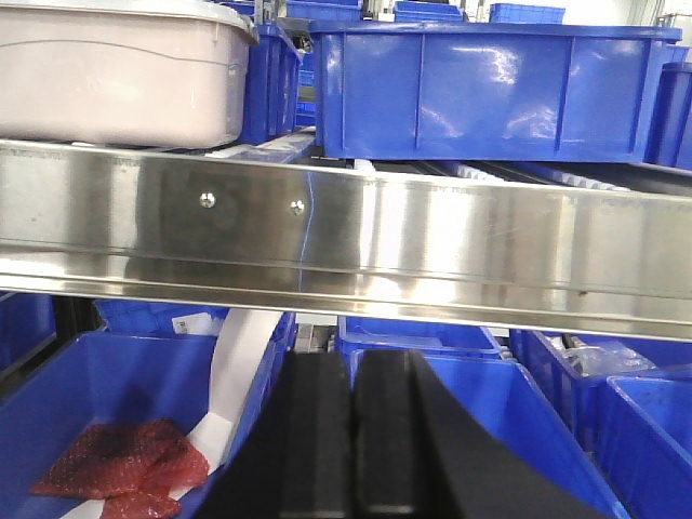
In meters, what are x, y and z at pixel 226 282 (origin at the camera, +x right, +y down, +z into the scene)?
(-0.081, 0.027, 0.356)

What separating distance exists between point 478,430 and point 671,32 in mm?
711

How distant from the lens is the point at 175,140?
56.8 centimetres

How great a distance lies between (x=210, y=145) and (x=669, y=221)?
0.45 metres

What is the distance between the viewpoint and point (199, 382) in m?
0.93

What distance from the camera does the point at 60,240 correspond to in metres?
0.34

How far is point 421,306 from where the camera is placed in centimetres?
36.5

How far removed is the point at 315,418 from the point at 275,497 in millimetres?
19

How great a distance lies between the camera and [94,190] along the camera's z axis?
33.1cm

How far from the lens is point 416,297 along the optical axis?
35.9 cm

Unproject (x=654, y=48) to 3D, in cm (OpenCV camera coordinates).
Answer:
(36.4, -23.1, 64.3)

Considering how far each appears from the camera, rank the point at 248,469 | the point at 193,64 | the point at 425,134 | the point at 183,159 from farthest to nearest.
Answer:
1. the point at 425,134
2. the point at 193,64
3. the point at 183,159
4. the point at 248,469

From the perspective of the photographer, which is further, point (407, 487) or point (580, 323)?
point (580, 323)

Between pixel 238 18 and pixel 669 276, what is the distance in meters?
0.45

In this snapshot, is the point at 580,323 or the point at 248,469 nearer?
the point at 248,469

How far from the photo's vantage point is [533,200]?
0.33 meters

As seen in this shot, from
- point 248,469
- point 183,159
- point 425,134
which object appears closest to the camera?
point 248,469

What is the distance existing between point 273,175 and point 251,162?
0.61 inches

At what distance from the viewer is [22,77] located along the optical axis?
53.4 centimetres

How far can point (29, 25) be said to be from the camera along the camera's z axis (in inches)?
20.36

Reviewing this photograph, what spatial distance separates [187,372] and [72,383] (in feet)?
0.58

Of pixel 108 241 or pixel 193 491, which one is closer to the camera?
pixel 108 241

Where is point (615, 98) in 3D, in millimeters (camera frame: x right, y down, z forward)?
(330, -177, 667)
